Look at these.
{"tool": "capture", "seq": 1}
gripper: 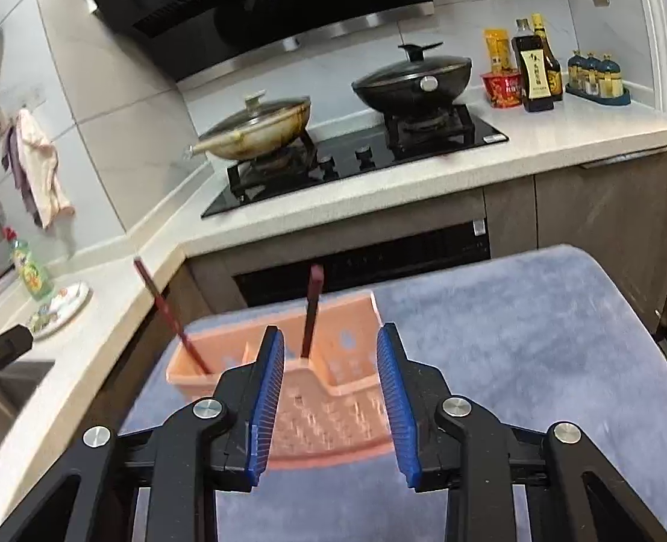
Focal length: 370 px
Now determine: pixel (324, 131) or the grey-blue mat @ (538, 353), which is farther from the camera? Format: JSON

{"answer": "pixel (324, 131)"}

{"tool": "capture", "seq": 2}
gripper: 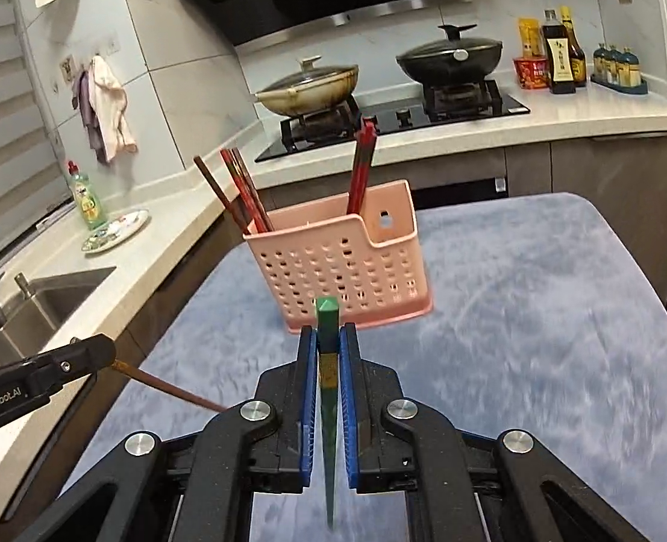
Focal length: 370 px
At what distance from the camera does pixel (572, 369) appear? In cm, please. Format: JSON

{"answer_cm": 29.8}

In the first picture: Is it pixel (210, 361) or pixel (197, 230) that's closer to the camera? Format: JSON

{"answer": "pixel (210, 361)"}

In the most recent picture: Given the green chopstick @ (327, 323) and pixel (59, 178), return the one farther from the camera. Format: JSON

{"answer": "pixel (59, 178)"}

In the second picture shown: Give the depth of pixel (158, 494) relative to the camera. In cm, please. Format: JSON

{"answer_cm": 5.9}

